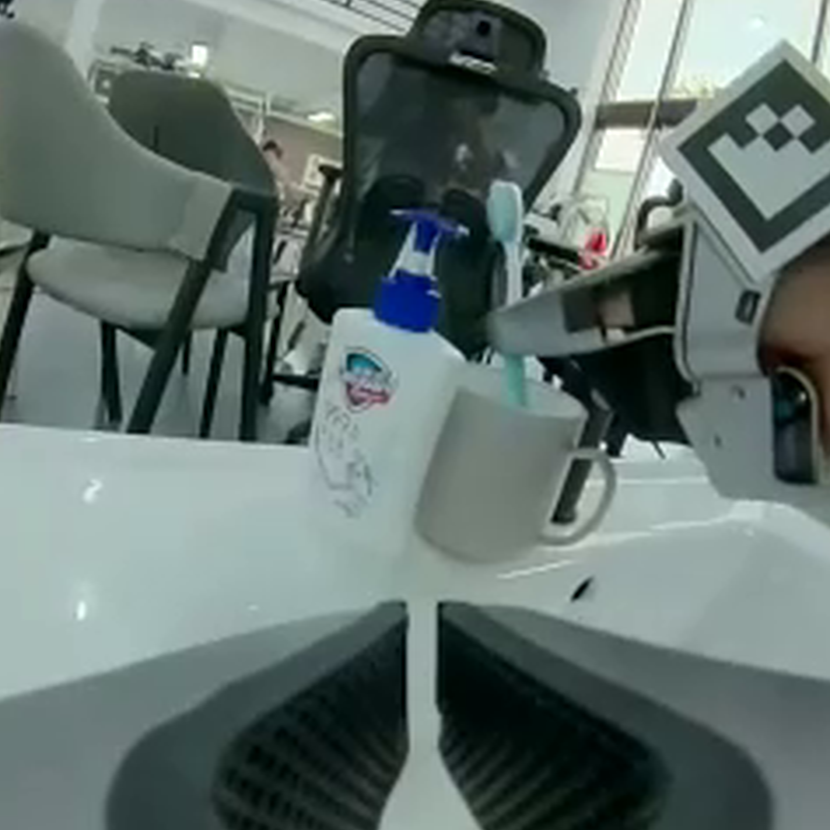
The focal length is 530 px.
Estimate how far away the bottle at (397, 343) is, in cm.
26.3
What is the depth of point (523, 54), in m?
1.040
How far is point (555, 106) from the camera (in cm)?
104.8
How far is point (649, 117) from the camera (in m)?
4.987
